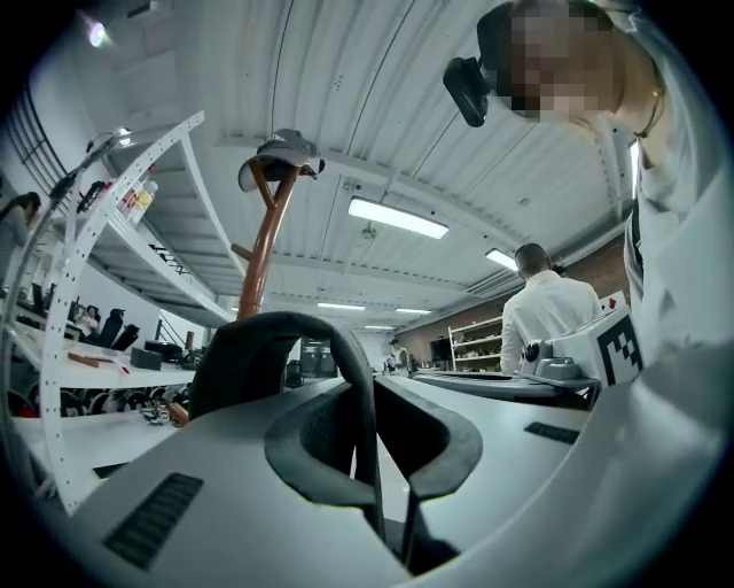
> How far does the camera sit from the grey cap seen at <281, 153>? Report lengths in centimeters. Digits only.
24
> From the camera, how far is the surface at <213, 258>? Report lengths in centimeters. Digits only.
110
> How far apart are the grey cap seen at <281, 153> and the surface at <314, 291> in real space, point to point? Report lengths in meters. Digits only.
4.38
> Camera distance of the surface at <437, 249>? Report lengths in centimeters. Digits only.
287
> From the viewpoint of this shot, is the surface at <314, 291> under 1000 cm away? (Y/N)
Y.
